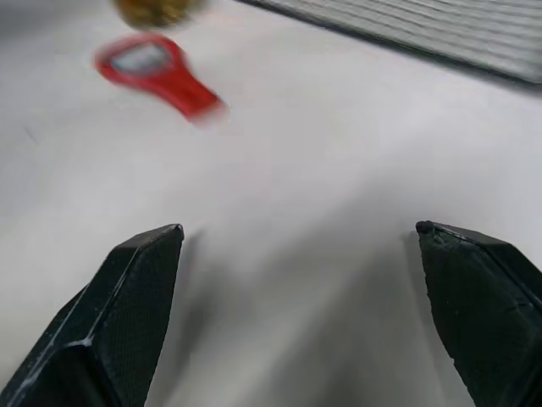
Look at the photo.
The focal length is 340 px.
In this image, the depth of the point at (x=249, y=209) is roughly 120mm.
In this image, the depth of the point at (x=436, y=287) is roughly 88mm.
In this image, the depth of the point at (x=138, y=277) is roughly 71mm.
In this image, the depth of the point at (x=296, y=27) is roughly 197mm.
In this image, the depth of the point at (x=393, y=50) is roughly 175mm.
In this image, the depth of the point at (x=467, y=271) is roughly 74mm.
